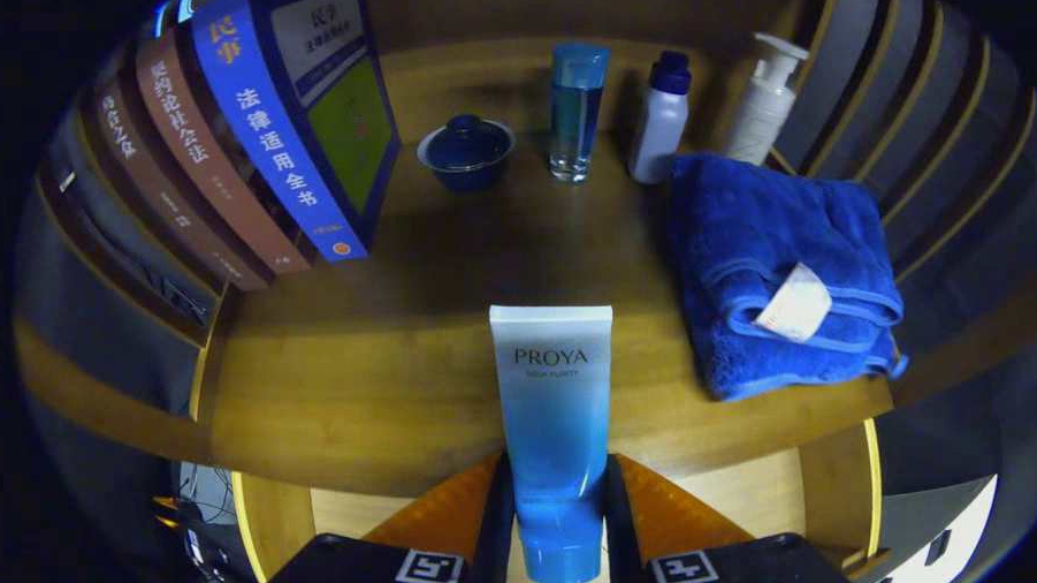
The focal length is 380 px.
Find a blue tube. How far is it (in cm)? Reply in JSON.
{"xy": [554, 425], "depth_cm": 11.7}
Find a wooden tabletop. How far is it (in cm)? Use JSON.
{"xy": [372, 368], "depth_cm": 21.2}
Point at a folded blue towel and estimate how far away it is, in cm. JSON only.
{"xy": [780, 270], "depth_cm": 18.1}
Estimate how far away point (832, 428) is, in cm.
20.8
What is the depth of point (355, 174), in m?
0.221
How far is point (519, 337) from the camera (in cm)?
11.0
